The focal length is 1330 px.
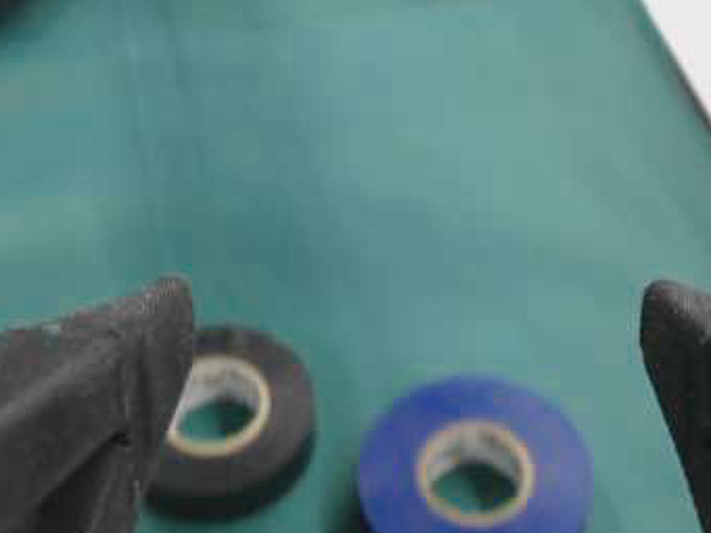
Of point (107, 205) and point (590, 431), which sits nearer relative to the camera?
point (590, 431)

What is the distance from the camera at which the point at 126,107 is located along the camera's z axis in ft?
1.86

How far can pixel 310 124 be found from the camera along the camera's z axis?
1.835 ft

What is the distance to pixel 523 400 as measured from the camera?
1.463 feet

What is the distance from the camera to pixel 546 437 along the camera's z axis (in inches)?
17.17

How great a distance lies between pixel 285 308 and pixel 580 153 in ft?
0.47

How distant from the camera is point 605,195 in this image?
1.742 feet

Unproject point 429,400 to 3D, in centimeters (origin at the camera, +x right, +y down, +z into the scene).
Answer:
(2.5, 4.5, 44.7)

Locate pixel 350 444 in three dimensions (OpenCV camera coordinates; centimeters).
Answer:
(-0.2, 6.1, 46.0)

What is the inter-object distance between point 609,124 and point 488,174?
6.1 cm

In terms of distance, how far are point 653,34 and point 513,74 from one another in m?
0.07

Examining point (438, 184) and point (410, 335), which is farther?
point (438, 184)

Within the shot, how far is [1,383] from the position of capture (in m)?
0.12

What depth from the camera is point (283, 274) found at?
507 millimetres

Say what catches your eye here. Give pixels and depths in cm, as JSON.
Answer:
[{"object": "blue roll", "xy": [473, 483], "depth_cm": 44.7}]

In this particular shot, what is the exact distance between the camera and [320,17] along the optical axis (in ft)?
1.99

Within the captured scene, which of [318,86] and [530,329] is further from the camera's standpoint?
[318,86]

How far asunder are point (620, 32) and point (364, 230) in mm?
167
